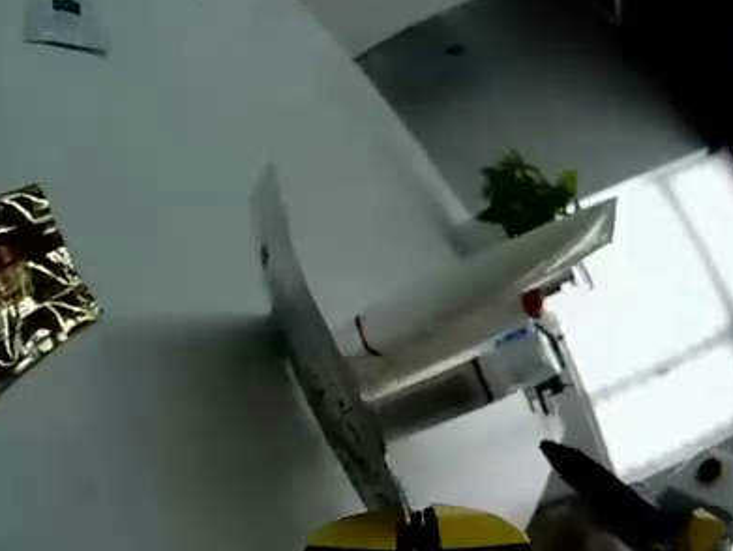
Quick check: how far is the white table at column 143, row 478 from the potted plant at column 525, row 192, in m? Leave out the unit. 1.01
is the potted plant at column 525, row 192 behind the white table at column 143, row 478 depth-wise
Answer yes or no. Yes.
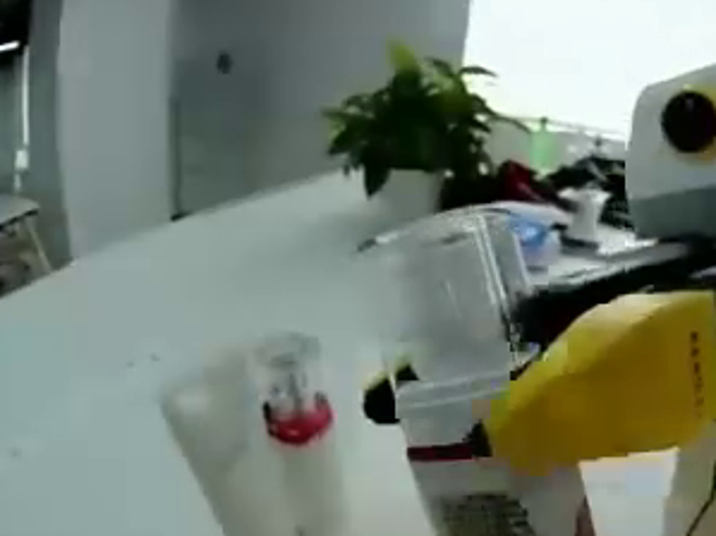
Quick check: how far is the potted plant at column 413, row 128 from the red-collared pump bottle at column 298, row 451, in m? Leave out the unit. 0.73
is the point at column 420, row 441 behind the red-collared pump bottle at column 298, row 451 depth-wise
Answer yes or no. No.
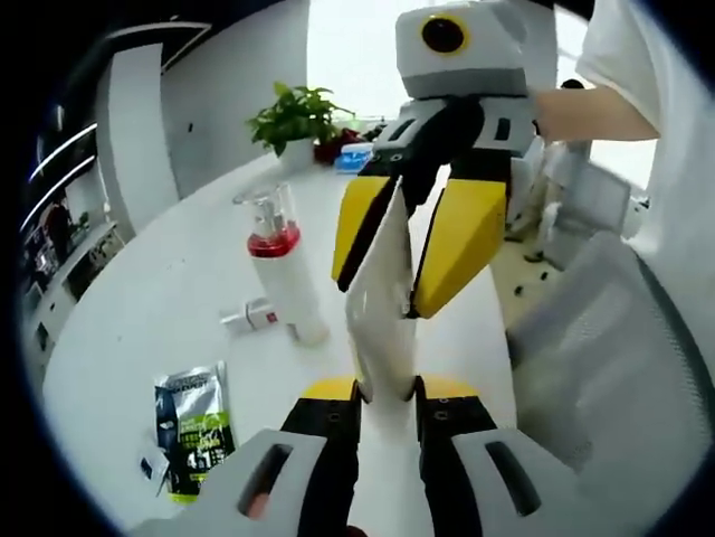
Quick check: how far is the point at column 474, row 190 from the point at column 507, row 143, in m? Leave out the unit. 0.03
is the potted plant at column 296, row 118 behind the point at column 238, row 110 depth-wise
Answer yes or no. No.
